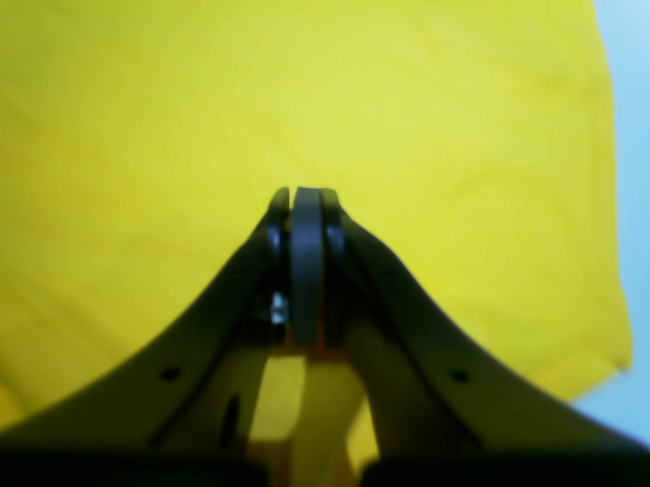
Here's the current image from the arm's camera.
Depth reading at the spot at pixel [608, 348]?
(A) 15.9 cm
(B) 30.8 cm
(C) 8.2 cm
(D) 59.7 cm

A

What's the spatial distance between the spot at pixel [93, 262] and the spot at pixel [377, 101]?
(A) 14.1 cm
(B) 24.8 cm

A

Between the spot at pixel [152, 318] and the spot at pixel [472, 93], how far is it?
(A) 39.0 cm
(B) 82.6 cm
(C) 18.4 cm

C

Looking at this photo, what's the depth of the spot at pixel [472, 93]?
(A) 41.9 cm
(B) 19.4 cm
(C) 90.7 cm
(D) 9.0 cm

B

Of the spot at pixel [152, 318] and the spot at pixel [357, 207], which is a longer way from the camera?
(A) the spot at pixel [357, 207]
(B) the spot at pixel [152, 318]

A

